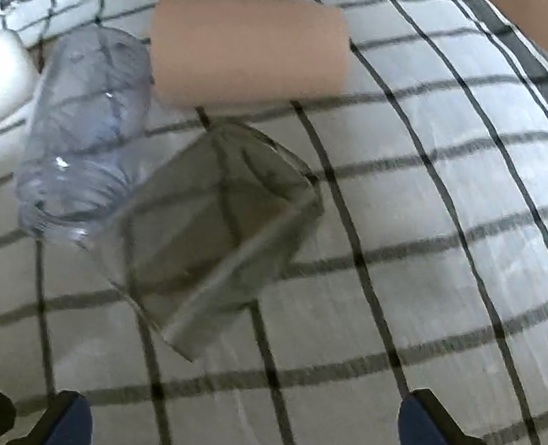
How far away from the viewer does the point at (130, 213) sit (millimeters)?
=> Approx. 205mm.
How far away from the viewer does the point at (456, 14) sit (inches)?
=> Approx. 11.2in.
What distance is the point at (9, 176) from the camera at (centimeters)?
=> Approx. 23.8cm.
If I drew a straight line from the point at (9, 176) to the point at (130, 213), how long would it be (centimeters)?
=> Approx. 10.9cm.
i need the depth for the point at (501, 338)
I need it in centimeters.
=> Approx. 17.6cm.
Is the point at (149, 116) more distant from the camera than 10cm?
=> Yes.
